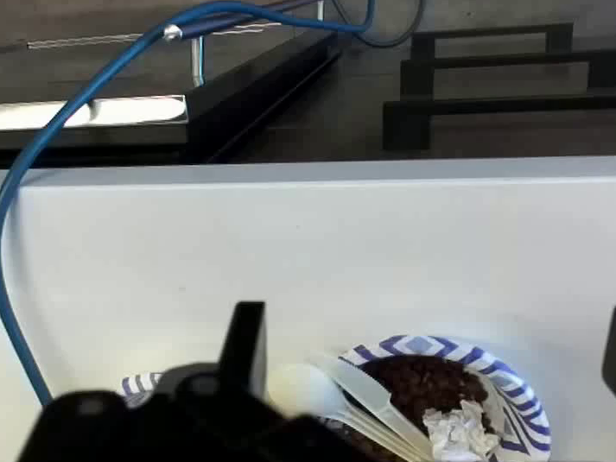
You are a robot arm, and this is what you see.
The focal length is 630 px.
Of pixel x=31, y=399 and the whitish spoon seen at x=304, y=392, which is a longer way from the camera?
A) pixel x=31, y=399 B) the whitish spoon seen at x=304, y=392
A
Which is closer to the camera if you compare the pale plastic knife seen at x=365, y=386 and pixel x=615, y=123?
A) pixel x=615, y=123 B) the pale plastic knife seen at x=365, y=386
B
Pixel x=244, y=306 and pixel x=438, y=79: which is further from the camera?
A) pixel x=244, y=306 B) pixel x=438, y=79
B
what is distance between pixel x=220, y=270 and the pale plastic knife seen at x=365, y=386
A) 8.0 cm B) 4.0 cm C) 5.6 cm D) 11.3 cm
D
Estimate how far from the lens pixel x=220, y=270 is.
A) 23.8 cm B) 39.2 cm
B
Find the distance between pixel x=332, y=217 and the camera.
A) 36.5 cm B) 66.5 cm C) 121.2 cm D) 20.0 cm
A
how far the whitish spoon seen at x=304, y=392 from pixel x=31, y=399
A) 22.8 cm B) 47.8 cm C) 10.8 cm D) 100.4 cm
A
